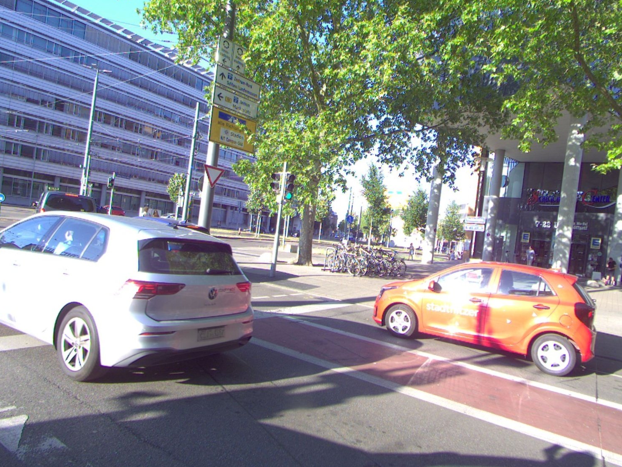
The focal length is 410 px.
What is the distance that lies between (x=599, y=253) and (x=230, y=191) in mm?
63818

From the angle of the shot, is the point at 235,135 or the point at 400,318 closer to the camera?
the point at 400,318

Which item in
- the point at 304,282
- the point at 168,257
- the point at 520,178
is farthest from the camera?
the point at 520,178

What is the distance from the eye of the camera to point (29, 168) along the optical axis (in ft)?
177

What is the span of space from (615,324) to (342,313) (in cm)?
811

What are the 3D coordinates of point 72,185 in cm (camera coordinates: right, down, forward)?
(-3252, -633, 5896)

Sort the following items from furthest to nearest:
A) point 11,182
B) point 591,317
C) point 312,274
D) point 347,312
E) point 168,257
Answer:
point 11,182, point 312,274, point 347,312, point 591,317, point 168,257

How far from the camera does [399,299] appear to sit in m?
7.16

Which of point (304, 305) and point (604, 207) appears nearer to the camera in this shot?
point (304, 305)

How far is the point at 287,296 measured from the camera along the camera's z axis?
1033 centimetres

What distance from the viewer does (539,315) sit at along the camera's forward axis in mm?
5932

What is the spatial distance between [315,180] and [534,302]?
12.4m

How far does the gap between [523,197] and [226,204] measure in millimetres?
55445

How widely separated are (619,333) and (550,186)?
35.4m

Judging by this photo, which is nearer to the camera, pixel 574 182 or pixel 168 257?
pixel 168 257

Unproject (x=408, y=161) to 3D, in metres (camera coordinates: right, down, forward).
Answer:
(4.16, -2.96, 17.58)

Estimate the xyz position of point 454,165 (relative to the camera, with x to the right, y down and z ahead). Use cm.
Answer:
(690, -316, 1963)

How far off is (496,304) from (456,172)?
1453cm

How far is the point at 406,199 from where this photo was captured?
48328mm

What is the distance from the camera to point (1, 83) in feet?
169

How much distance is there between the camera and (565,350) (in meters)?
5.77

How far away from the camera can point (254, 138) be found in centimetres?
1604

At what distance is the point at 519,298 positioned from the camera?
23.9 ft
